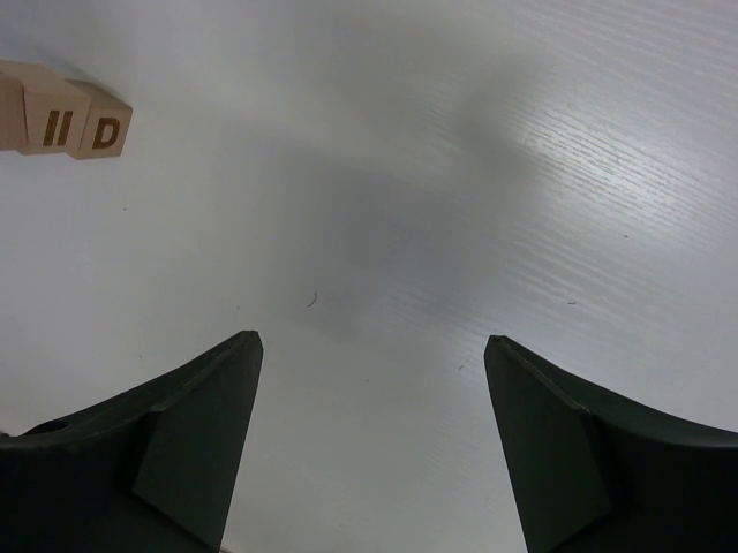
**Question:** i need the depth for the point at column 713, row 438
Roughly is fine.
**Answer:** approx. 7 cm

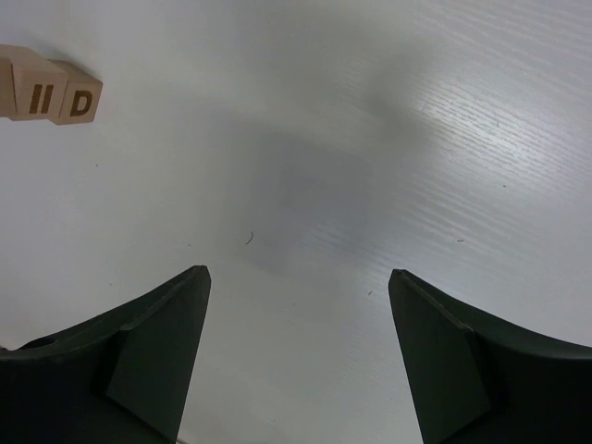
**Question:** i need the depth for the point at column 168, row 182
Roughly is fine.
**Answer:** approx. 26 cm

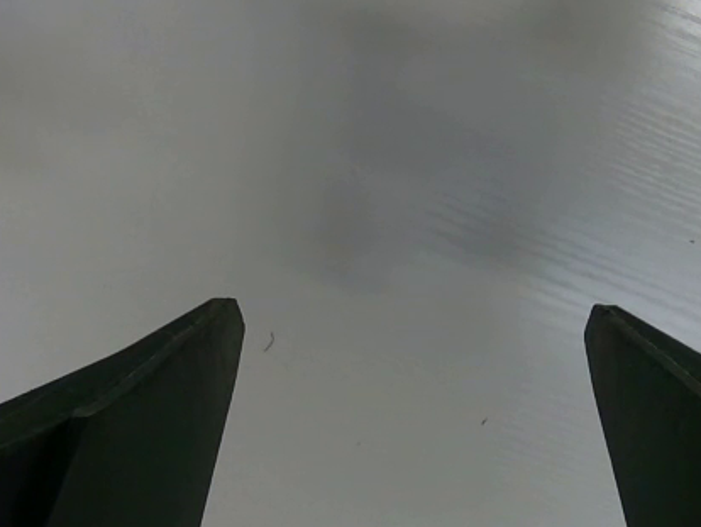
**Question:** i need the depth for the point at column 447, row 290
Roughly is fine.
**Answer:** approx. 24 cm

